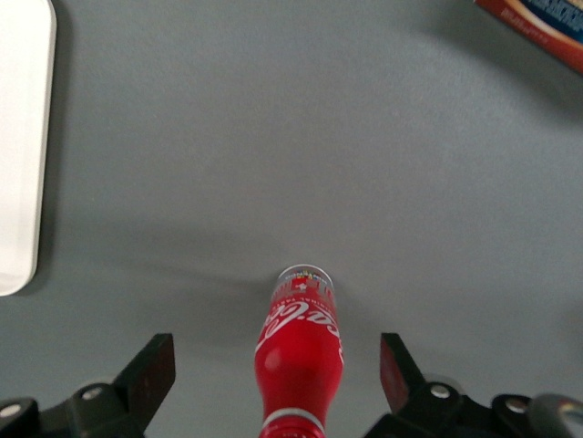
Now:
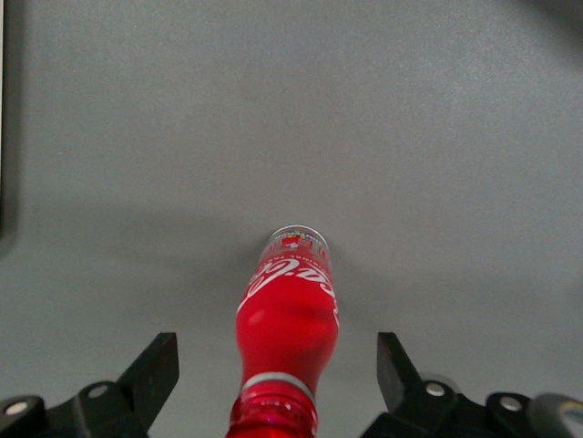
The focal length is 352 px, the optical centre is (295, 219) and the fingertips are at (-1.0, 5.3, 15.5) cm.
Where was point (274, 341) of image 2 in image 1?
[290, 380]
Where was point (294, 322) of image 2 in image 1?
[306, 363]
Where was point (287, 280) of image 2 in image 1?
[299, 324]
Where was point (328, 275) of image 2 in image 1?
[333, 315]
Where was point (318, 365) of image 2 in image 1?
[326, 399]
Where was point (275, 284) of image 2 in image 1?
[289, 327]
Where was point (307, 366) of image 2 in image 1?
[317, 401]
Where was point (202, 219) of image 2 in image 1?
[219, 257]
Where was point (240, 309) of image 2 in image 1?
[258, 349]
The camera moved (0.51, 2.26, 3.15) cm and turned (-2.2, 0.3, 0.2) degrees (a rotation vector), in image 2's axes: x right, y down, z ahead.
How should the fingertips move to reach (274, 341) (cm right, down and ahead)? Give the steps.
Same point in image 1: (290, 380)
Lens distortion: small
With the camera's turn undone = (290, 380) rotated by (2.2, -0.3, -0.2) degrees = (289, 364)
Disparity in y = 364 - 341 = 23 px
Pixels from centre = 364 - 219 = 145 px
Depth = (focal length * move down - pixels from centre * move ahead) / disparity = (352 * 2.26 - 145 * 3.15) / 23 = (795.52 - 456.75) / 23 = 338.77 / 23 = 14.7 cm
Right of the camera = (x - centre x) * depth / focal length = (274 - 295) * 14.7 / 352 = -0.9 cm
Down from the camera = (y - centre y) * depth / focal length = (341 - 219) * 14.7 / 352 = 5.1 cm
Offset = (right, down, depth) - fingertips = (-0.9, 5.1, 14.7) - (-1.0, 5.3, 15.5) = (0.1, -0.2, -0.8) cm
If I closed now, would that point be between the fingertips? yes
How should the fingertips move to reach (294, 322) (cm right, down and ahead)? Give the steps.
Same point in image 1: (306, 363)
Lens distortion: small, but the parallax is too slight for a reliable depth
Depth ~ 15.2 cm
Right of the camera = (x - centre x) * depth / focal length = (294 - 295) * 15.2 / 352 = 0.0 cm
Down from the camera = (y - centre y) * depth / focal length = (322 - 219) * 15.2 / 352 = 4.4 cm
Offset = (right, down, depth) - fingertips = (0.0, 4.4, 15.2) - (-1.0, 5.3, 15.5) = (1.0, -0.9, -0.3) cm
If I closed now, would that point be between the fingertips? yes
